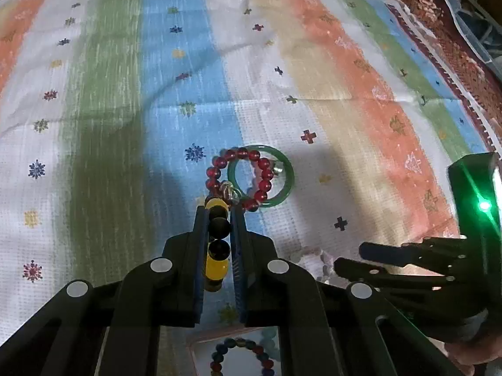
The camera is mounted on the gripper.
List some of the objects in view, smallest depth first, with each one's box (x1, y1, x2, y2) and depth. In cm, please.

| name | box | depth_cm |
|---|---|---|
| red bead bracelet | [205, 147, 275, 212] | 28.2 |
| green bangle | [227, 145, 294, 208] | 28.8 |

